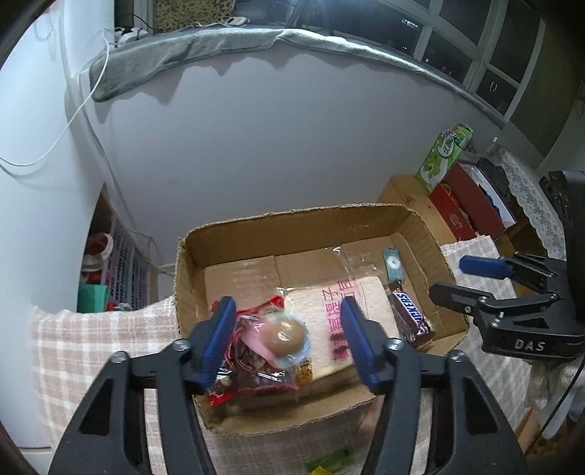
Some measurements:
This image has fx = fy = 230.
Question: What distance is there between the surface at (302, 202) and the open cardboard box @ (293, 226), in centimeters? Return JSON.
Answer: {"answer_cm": 58.8}

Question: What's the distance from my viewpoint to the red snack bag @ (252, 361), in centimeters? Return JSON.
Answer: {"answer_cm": 13.7}

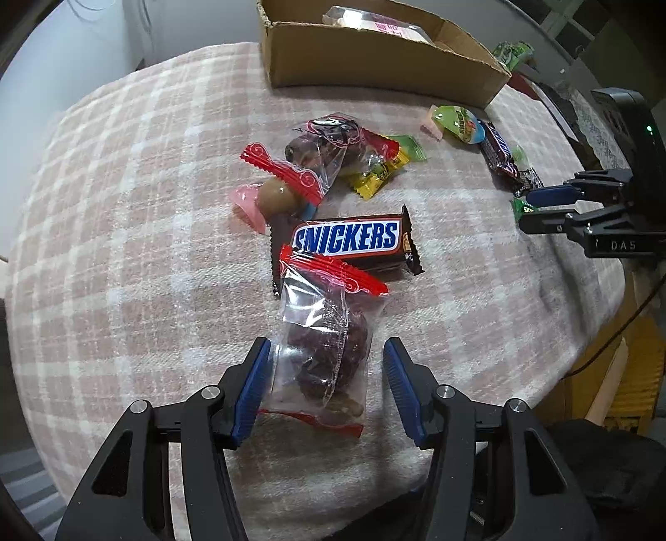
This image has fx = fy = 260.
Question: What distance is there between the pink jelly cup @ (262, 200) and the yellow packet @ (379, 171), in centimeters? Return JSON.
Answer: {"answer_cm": 7.6}

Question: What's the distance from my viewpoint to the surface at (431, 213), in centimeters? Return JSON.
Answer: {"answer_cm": 15.7}

